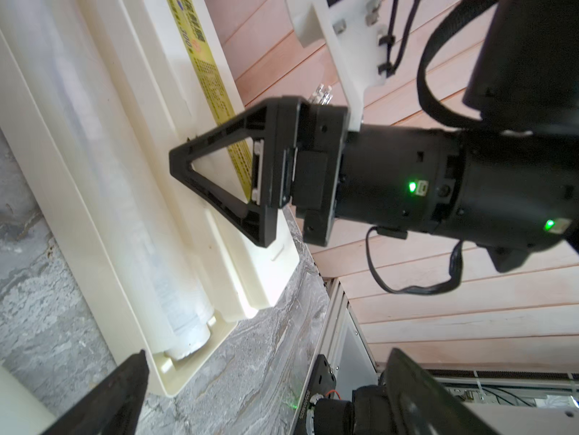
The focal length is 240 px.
In this photo, of pixel [83, 179] and pixel [423, 348], the more distant one is pixel [423, 348].
The distance between the lens and pixel [289, 56] is 50 centimeters.
Judging by eye, pixel [89, 387] is 17 centimeters from the camera.
From the lens, pixel [83, 83] is about 14 centimeters away.
A straight line from pixel [83, 179] to pixel [89, 387] would be 15 centimeters long.
The nearer to the camera, of pixel [245, 334] and pixel [292, 197], is pixel [292, 197].
Taking depth into account, pixel [292, 197] and pixel [83, 83] are 15 centimeters apart.
